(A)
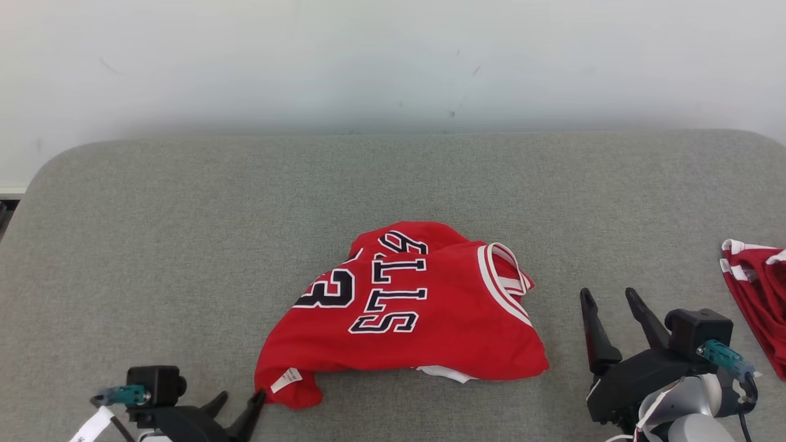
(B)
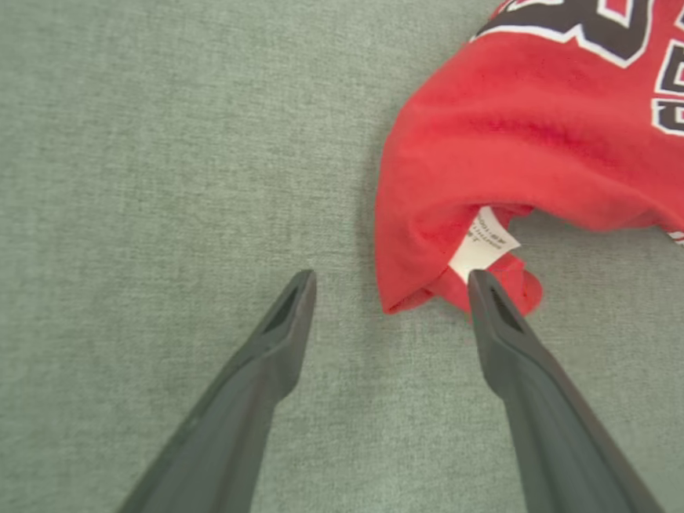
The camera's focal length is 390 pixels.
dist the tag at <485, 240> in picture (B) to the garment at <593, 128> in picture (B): 5.3 centimetres
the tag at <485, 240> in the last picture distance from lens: 11.9 centimetres
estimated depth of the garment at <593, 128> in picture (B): 11.7 centimetres
